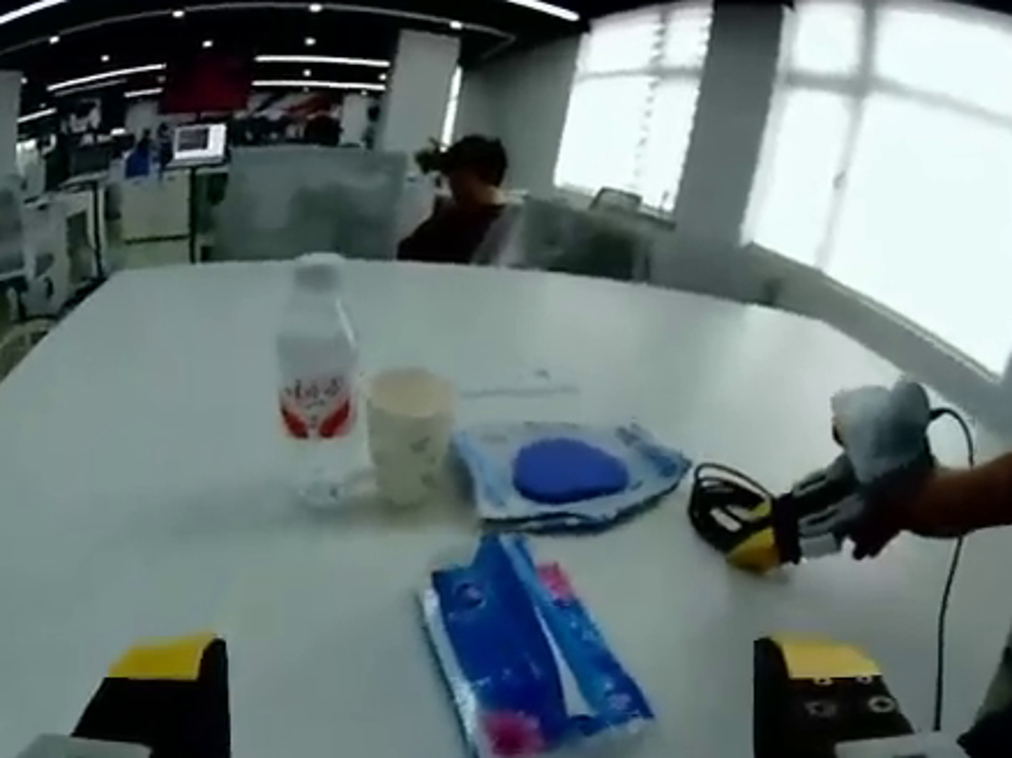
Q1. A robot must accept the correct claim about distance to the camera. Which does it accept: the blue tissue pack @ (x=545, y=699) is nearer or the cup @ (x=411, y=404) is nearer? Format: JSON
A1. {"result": "the blue tissue pack is nearer"}

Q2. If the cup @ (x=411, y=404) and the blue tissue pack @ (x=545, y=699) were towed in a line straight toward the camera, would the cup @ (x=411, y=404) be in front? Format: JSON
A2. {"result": "no"}

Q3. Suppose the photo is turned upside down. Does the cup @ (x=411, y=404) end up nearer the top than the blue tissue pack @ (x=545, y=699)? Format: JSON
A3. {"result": "no"}

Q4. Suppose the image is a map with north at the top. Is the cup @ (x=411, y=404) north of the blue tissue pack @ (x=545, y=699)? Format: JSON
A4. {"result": "yes"}

